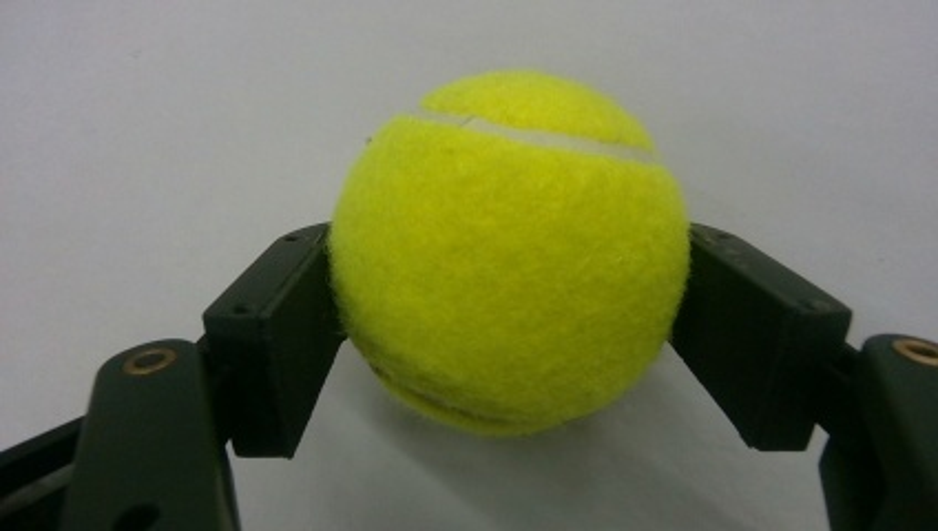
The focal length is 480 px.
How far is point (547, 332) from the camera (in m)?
0.072
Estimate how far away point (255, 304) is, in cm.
7.0
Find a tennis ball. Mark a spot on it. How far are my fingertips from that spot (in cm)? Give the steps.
Where the fingertips would meet: pixel (506, 293), depth ≈ 11.2 cm
Tennis ball: pixel (509, 248), depth ≈ 7.0 cm
Forward = object depth - fingertip depth = 7.0 - 11.2 = -4.2 cm
Right of the fingertips ≈ -0.3 cm
Down from the fingertips ≈ -0.9 cm
Distance = √(forward² + right² + down²) = √((-4.2)² + (-0.3)² + (-0.9)²) = 4.3 cm
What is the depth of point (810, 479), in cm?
10.6
